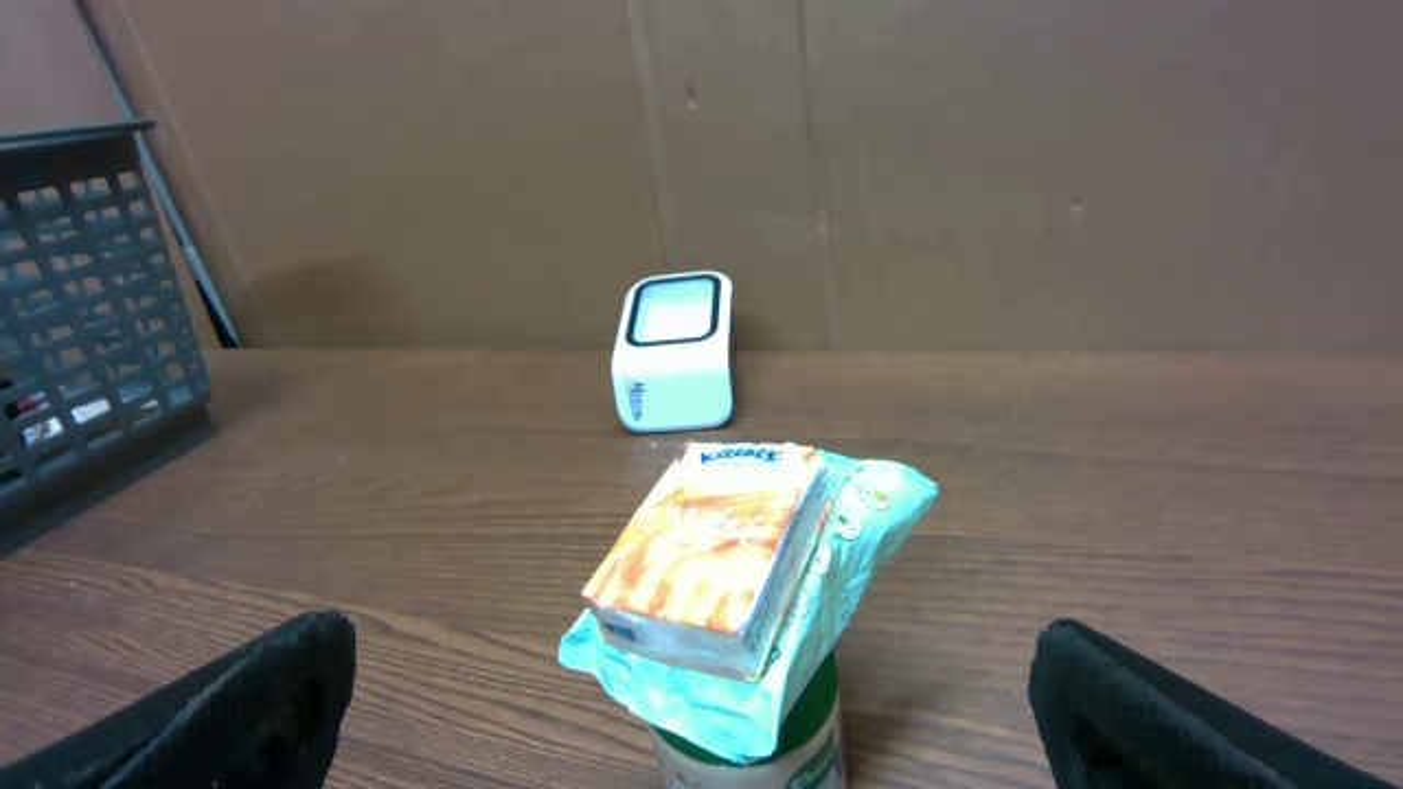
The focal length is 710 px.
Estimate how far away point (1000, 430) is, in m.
0.48
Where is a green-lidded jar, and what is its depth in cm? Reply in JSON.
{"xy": [812, 726], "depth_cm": 21.9}
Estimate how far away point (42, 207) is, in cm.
52.2
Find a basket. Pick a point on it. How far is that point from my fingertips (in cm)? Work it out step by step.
Where the fingertips would meet: at (694, 652), depth ≈ 9.5 cm
Basket: at (104, 375), depth ≈ 57.5 cm
Ahead = object depth - fingertip depth = 57.5 - 9.5 = 48.0 cm
Right of the fingertips ≈ -48.3 cm
Down from the fingertips ≈ -4.8 cm
Distance = sqrt(ahead^2 + right^2 + down^2) = sqrt(48.0^2 + (-48.3)^2 + (-4.8)^2) = 68.3 cm
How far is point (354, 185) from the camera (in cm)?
77.5
